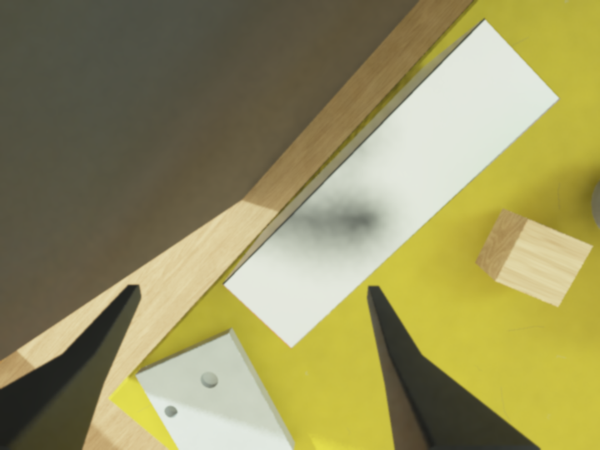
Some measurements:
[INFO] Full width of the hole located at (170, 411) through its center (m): 0.01
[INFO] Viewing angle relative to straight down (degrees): 12
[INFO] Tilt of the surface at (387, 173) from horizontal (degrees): 0
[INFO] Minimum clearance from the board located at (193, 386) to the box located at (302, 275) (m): 0.07
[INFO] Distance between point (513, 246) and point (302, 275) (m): 0.14
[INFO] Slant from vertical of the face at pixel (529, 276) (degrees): 90
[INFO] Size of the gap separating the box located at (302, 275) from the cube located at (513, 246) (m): 0.06
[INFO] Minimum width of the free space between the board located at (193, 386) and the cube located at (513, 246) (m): 0.18
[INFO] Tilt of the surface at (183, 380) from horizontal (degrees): 0
